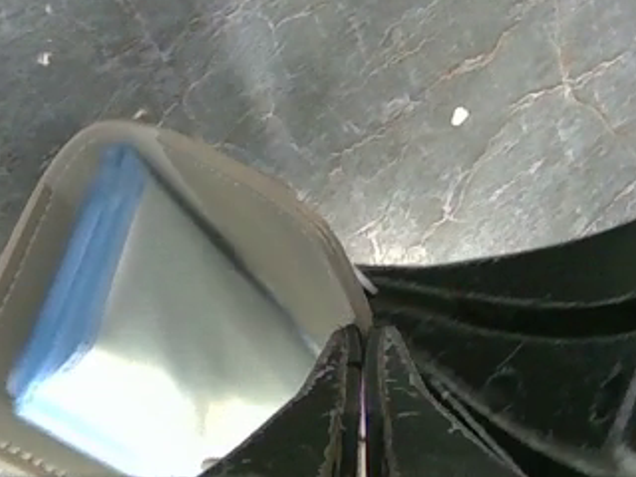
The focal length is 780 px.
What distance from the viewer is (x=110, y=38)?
182 millimetres

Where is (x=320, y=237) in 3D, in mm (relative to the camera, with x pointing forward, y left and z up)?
(153, -1, 0)

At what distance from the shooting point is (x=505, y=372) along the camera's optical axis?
14.1 cm

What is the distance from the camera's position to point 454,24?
243 mm

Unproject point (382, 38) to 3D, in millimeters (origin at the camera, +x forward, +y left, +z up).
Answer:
(228, -19, 59)

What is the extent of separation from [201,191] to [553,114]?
0.574 feet

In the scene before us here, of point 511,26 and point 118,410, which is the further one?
point 511,26

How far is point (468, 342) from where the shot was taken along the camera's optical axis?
0.504ft

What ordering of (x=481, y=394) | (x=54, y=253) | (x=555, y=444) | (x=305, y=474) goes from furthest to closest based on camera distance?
(x=54, y=253), (x=481, y=394), (x=555, y=444), (x=305, y=474)

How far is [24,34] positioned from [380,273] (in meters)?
0.095

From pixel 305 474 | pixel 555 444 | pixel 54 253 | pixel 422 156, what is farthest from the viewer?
pixel 422 156

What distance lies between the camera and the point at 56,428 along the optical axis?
15.6cm

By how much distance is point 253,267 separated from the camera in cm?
16.2

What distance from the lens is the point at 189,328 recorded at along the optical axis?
0.161m

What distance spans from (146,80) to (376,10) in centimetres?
7.2

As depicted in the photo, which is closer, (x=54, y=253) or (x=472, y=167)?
(x=54, y=253)

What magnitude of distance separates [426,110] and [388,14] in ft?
0.119

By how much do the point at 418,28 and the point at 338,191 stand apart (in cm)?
5.5

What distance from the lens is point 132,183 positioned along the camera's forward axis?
168 mm

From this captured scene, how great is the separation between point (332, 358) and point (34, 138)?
97 millimetres

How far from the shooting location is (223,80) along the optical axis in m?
0.203

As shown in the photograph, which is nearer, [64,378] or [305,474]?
[305,474]

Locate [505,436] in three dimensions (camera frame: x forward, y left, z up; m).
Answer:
(0.135, -0.033, -0.035)
